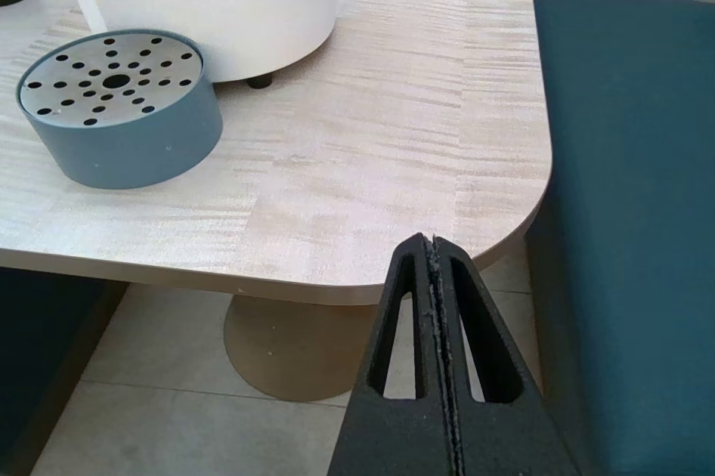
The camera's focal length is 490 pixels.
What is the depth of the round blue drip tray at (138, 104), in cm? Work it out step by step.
Real size ≈ 11.2 cm
Edges: (39, 135), (210, 82)
Size in the image = sqrt((210 - 39)^2 + (135 - 82)^2) = 179 px
Distance from the camera = focal length * real size / size in the image = 490 * 11.2 / 179 = 30.7 cm
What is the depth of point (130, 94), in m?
0.318
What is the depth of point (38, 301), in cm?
82.6
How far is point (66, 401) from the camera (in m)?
0.972
